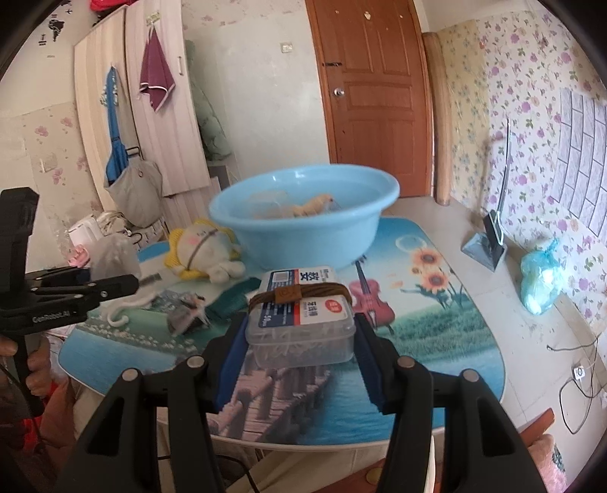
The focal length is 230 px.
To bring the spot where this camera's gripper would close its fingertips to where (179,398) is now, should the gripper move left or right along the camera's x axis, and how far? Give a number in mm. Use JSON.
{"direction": "left", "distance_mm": 38}

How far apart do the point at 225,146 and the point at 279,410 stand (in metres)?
1.40

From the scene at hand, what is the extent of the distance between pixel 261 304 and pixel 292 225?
9.6cm

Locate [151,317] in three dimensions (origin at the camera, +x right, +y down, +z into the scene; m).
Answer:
(-0.196, 0.082, 0.253)

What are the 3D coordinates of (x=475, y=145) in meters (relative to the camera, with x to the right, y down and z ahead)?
(1.194, -0.750, 1.118)

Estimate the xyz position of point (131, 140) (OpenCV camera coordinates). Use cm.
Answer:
(-79.0, -53.8, 77.5)

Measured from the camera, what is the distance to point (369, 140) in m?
1.54

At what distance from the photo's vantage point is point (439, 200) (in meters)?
1.64

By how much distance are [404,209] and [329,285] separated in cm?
174.2

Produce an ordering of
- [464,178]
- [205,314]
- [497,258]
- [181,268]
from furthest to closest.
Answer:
[464,178] → [497,258] → [181,268] → [205,314]

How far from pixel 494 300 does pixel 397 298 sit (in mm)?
987

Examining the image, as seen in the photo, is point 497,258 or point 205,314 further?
point 497,258

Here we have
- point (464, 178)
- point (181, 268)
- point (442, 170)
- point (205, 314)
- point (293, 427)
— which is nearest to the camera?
point (293, 427)

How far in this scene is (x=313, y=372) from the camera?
0.576 feet

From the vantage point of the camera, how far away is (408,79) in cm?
124.0

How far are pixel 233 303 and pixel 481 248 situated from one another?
141.1cm

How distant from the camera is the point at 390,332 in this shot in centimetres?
19.7

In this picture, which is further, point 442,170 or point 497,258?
point 442,170

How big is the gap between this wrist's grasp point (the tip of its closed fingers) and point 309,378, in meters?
0.08

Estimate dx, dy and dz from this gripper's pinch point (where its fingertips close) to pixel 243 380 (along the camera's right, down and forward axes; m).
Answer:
(-0.050, 0.070, 0.046)

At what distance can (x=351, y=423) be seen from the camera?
133mm

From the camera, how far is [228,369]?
0.250 ft

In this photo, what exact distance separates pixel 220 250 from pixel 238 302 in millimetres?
90

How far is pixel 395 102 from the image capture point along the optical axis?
1.36 meters

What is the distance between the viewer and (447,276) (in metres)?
0.24

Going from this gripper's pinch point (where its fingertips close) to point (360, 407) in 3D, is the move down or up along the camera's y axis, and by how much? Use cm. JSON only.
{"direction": "down", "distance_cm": 7.6}

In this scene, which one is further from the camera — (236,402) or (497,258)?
(497,258)
